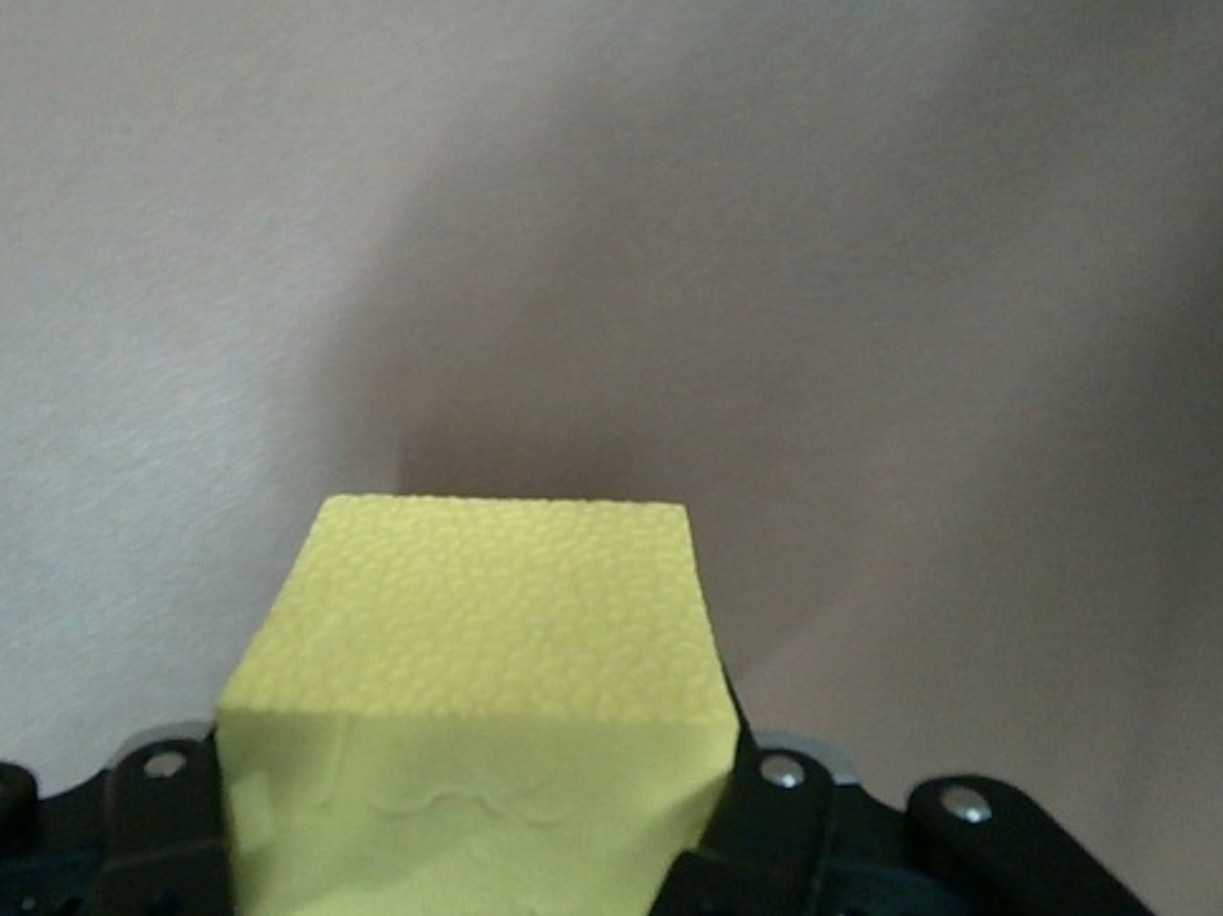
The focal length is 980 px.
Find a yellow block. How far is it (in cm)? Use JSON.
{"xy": [476, 718], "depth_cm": 11.1}
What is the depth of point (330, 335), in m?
0.180
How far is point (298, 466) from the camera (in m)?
0.185
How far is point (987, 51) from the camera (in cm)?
17.5
